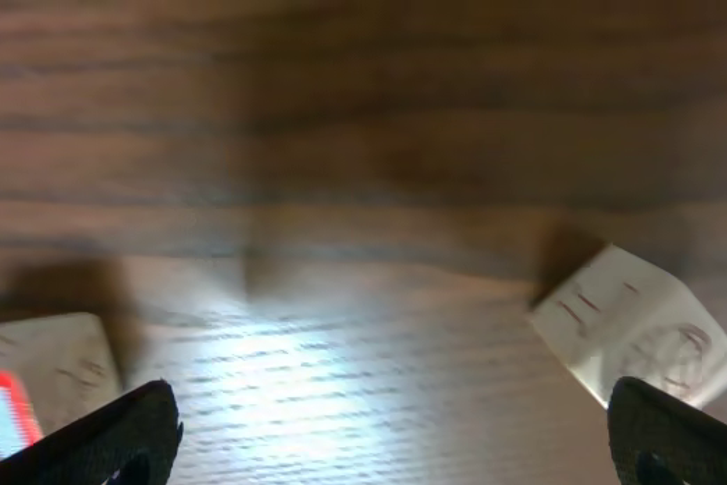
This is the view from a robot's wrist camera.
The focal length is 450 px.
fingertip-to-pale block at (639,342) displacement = Right: 2.2 inches; up: 0.5 inches; forward: 0.4 inches.
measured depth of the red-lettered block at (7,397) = 3.9 inches.
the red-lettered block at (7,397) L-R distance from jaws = Left: 3.3 inches.
